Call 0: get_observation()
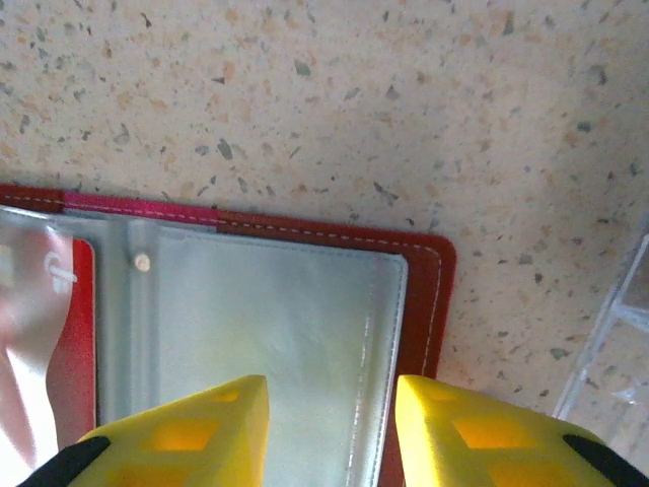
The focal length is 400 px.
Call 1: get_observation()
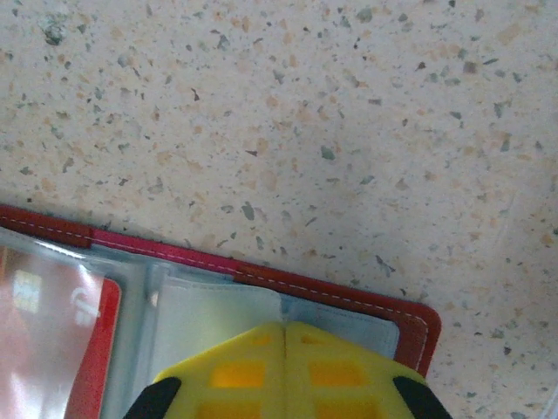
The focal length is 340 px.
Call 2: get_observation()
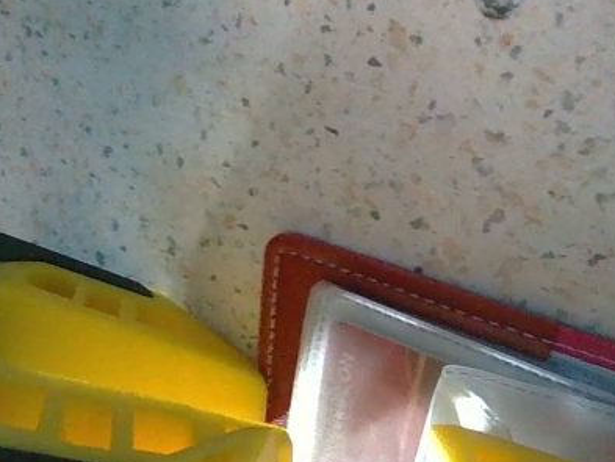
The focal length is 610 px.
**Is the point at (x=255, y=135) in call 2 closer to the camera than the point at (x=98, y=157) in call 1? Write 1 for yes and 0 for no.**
0

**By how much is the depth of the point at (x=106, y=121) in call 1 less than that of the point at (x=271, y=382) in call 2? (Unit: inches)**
1.6 in

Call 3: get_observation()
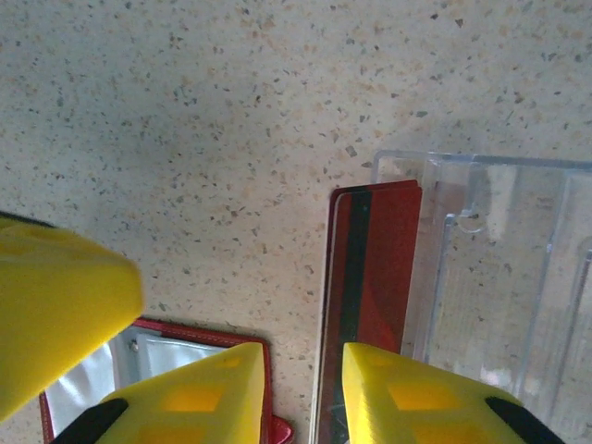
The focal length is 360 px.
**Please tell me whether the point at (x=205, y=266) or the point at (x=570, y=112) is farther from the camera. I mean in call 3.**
The point at (x=205, y=266)

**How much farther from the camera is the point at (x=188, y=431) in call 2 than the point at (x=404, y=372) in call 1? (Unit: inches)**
1.6 in

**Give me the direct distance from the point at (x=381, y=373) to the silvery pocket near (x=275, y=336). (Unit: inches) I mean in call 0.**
1.2 in

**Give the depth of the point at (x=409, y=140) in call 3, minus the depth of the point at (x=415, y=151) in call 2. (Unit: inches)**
1.0 in

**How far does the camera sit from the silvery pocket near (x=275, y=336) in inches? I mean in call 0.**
4.2 in

